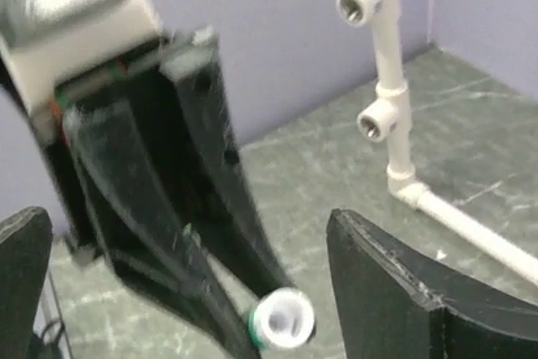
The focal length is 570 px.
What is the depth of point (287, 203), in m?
0.774
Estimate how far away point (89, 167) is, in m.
0.198
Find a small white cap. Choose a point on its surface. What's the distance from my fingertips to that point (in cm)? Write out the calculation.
Where the fingertips would meet: at (189, 221), depth ≈ 14.9 cm
Small white cap: at (280, 319), depth ≈ 21.2 cm
Ahead = object depth − fingertip depth = 21.2 − 14.9 = 6.3 cm
Right of the fingertips ≈ 3.1 cm
Down from the fingertips ≈ 4.4 cm
Distance = √(ahead² + right² + down²) = √(6.3² + 3.1² + 4.4²) = 8.3 cm
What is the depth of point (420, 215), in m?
0.700
